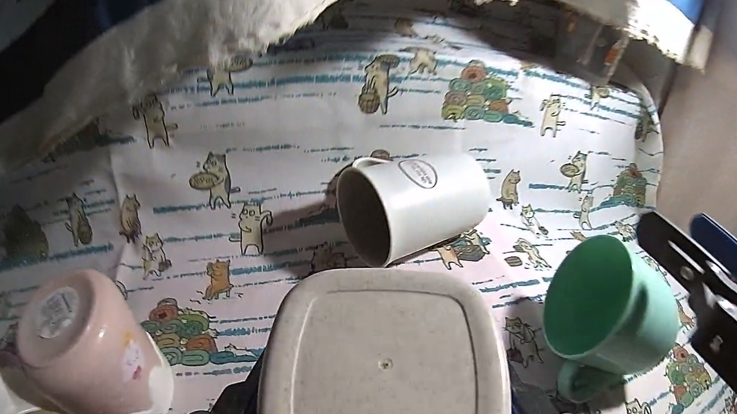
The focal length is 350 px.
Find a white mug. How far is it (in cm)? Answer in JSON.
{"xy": [411, 207], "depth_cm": 24.6}
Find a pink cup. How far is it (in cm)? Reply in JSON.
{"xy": [88, 344], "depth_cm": 12.1}
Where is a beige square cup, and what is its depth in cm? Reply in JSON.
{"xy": [385, 381], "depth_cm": 8.2}
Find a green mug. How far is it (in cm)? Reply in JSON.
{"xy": [608, 304], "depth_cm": 21.1}
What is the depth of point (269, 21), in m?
0.144
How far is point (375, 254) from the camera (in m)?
0.291
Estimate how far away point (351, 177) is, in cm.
27.7
